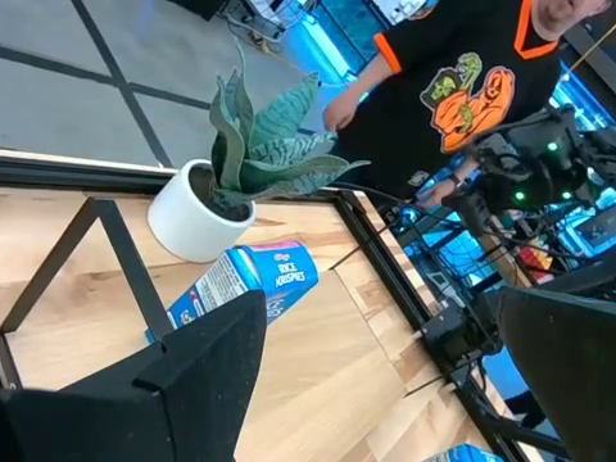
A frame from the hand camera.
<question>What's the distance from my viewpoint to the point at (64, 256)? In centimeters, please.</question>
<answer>23.8</answer>
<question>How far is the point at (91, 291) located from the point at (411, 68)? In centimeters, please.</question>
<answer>84.9</answer>
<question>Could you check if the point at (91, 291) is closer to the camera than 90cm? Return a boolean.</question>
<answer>true</answer>
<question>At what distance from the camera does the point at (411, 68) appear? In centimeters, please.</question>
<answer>96.4</answer>
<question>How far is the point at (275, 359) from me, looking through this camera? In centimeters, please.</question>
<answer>42.1</answer>
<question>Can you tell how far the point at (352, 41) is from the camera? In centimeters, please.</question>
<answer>455.3</answer>
